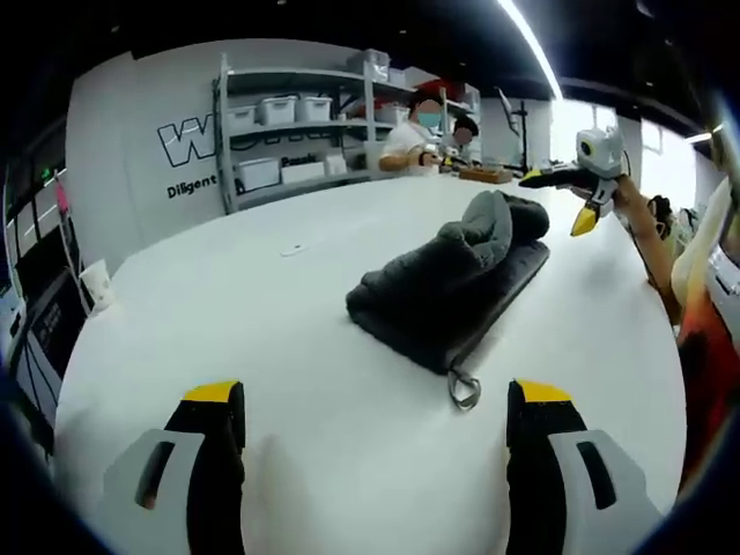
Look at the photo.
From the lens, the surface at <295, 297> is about 26.8 cm away.
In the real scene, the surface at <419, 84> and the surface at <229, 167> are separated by 354.0 cm, point to point.
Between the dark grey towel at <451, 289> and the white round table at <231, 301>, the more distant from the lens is the white round table.
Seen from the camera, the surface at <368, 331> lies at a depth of 21.2 cm.
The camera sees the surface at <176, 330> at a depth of 21.3 cm.
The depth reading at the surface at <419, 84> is 320.6 cm.
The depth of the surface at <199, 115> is 148.4 cm.
